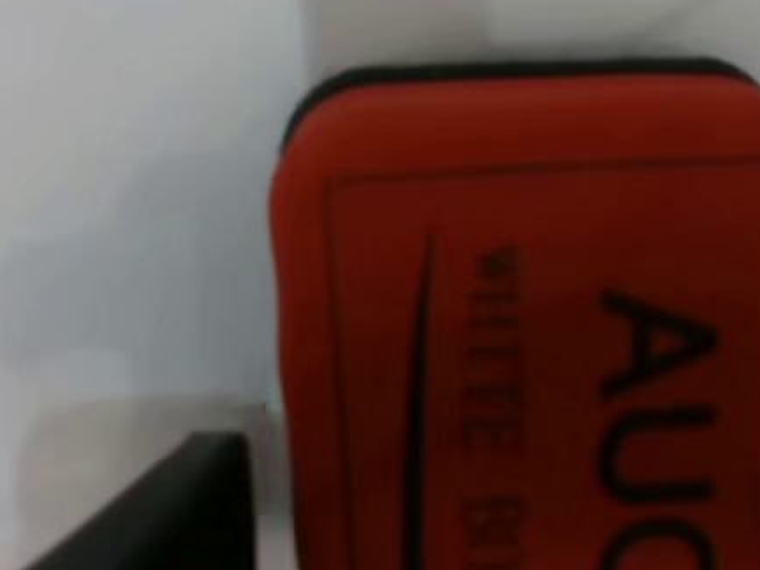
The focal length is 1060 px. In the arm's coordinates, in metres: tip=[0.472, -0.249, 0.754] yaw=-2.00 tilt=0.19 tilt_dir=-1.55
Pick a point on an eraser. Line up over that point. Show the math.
Eraser: pixel (555, 347)
Spot straight below the gripper: (556, 485)
Offset right in the picture ≈ 0.000 m
Offset up in the picture ≈ 0.017 m
Picture right, in the arm's axes = (cos(yaw), sin(yaw)) = (cos(-2.00), sin(-2.00)) = (-0.416, -0.909)
Picture up, in the arm's axes = (-sin(yaw), cos(yaw)) = (0.909, -0.416)
Move = offset right * picture right + offset up * picture up = 0.000 * (-0.416, -0.909) + 0.017 * (0.909, -0.416) = (0.015, -0.007) m
New position = tip + move = (0.472, -0.249) + (0.015, -0.007) = (0.487, -0.256) m
Length of the move = sqrt(0.015^2 + (-0.007)^2) = 0.017 m
Lined up before moving (within 0.02 m)? 0.017 < 0.02, so yes
